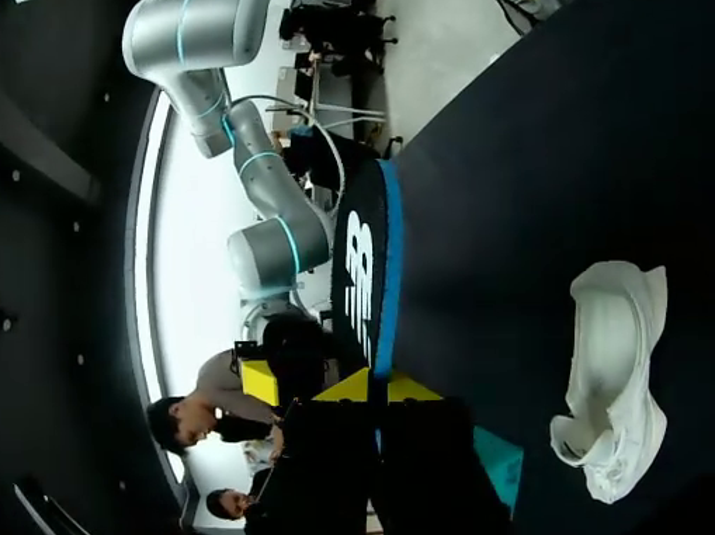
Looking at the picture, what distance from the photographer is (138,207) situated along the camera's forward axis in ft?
7.702

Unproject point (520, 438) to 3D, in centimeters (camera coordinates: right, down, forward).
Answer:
(26.1, 28.9, 37.7)

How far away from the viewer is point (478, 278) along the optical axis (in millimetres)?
495

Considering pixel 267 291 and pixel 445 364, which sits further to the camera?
pixel 445 364

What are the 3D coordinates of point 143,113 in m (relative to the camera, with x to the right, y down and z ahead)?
(-2.482, -1.696, 2.384)

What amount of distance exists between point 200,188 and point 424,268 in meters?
2.992

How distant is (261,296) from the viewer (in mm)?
434

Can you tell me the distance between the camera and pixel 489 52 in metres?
1.249

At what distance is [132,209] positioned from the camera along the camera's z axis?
2.334 meters

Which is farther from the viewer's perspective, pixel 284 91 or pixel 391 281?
pixel 284 91

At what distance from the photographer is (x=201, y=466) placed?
259.6 centimetres

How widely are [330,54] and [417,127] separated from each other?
4.749 ft

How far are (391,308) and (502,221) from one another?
0.401 m

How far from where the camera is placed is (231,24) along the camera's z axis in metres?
0.222

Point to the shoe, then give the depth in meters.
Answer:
[615,382], 0.207 meters

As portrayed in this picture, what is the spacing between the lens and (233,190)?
2.944 meters

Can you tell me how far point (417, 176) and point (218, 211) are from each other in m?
2.768

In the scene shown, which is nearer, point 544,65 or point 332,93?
point 544,65

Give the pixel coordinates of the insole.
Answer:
[358, 270]
